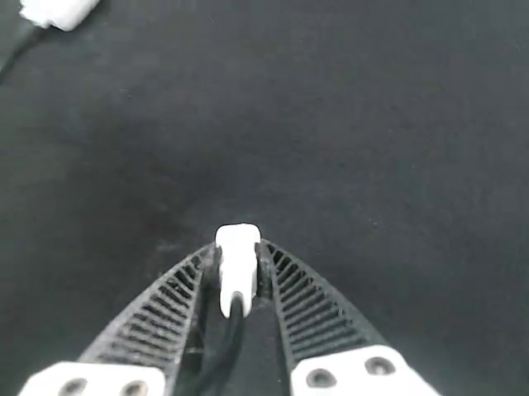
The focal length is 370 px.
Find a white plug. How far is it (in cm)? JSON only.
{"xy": [235, 239], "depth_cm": 12.9}
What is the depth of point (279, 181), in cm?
22.1
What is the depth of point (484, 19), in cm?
27.6
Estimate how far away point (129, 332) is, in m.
0.086
